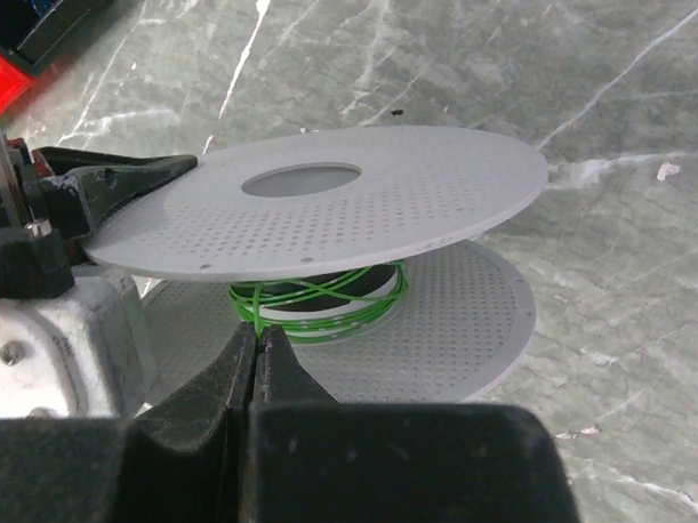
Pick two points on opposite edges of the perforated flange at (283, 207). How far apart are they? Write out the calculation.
Physical span: about 15.7 cm
Edge pixels: (93, 237), (546, 168)
Apparent span = sqrt((546 - 93)^2 + (237 - 168)^2) = 458 px
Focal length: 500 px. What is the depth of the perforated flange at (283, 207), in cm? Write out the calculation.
Distance from the camera = focal length * physical span / apparent span = 500 * 15.7 / 458 = 17.1 cm
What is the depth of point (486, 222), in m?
0.13
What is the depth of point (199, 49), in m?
0.38
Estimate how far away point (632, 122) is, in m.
0.25
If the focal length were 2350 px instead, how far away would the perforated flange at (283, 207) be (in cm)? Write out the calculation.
Distance from the camera = focal length * physical span / apparent span = 2350 * 15.7 / 458 = 80.6 cm
